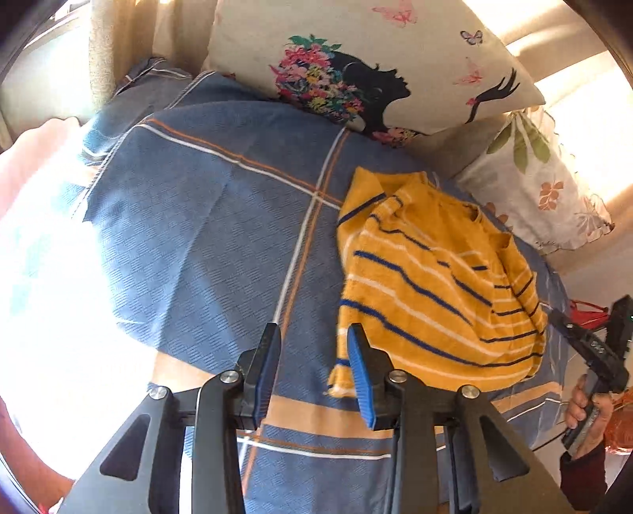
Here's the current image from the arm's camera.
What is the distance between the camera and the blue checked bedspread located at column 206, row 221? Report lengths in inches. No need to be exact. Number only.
8
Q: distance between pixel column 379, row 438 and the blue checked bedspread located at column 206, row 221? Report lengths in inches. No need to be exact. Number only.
10
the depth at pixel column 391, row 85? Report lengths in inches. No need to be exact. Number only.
8
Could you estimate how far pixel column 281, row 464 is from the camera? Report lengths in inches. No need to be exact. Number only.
6
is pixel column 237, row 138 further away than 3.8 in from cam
Yes
